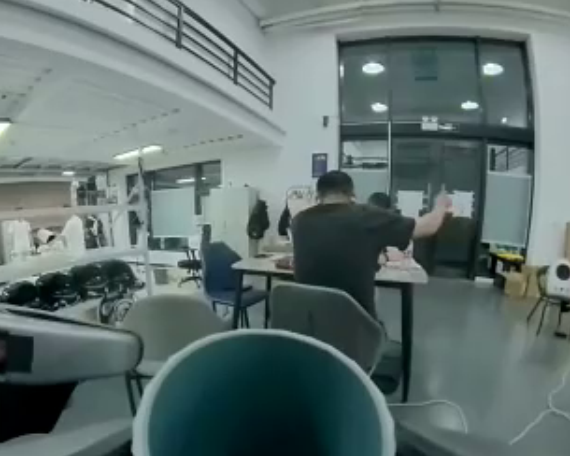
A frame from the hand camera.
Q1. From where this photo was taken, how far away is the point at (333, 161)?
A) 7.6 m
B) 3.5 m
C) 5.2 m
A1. C) 5.2 m

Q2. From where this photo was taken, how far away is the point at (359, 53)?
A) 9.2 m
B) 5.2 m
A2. B) 5.2 m

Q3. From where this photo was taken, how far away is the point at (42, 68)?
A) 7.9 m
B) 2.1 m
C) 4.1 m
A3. B) 2.1 m

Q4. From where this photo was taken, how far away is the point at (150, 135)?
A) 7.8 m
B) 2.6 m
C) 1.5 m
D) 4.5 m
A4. D) 4.5 m

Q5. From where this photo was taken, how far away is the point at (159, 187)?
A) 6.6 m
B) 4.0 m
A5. A) 6.6 m

